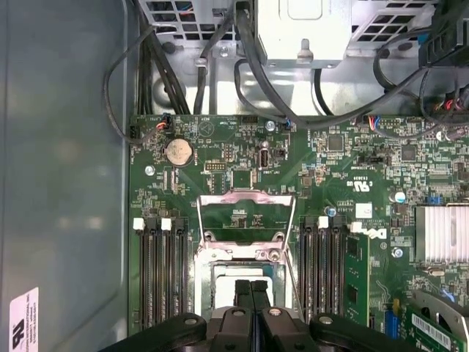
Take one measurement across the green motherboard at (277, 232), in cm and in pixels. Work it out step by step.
Actual size ~ 22.6 cm
Edge pixels: (129, 231), (425, 233)
Size in the image = sqrt((425 - 129)**2 + (233 - 231)**2) = 296 px
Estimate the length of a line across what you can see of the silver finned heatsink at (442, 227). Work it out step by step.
Actual size ~ 4.1 cm
Edge pixels: (442, 206), (442, 262)
Size in the image = 262 - 206 = 56 px
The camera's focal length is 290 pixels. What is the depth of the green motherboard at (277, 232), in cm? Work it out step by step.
Distance from the camera = focal length * actual size / size in the image = 290 * 22.6 / 296 = 22.1 cm
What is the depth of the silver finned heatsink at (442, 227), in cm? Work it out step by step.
Distance from the camera = focal length * actual size / size in the image = 290 * 4.1 / 56 = 21.2 cm
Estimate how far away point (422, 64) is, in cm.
18.5
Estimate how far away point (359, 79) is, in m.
0.242
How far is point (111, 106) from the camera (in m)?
0.200
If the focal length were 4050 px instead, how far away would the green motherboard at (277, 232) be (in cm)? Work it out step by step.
Distance from the camera = focal length * actual size / size in the image = 4050 * 22.6 / 296 = 309.2 cm
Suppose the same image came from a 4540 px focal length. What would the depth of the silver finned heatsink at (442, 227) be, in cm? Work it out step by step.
Distance from the camera = focal length * actual size / size in the image = 4540 * 4.1 / 56 = 332.4 cm
